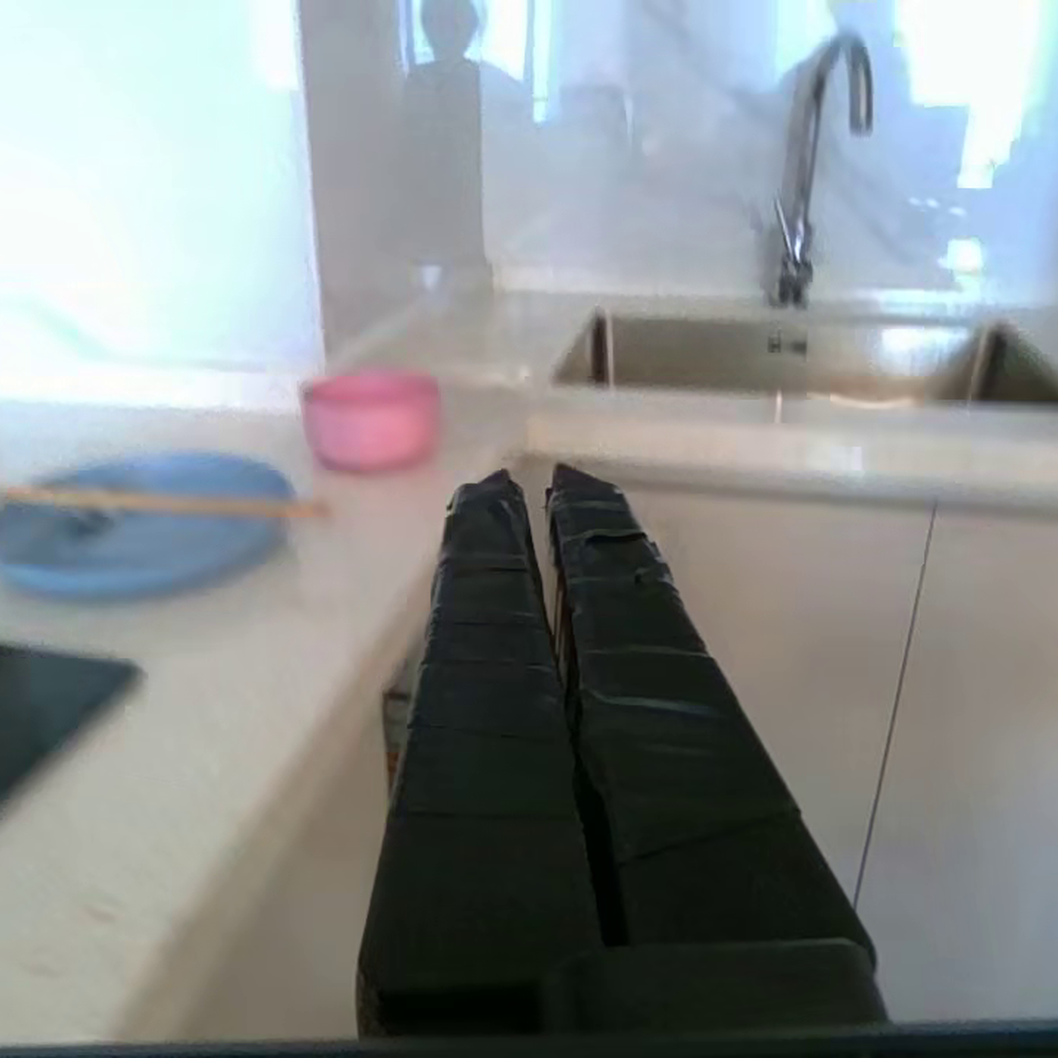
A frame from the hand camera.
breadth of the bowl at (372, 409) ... 10.8 cm
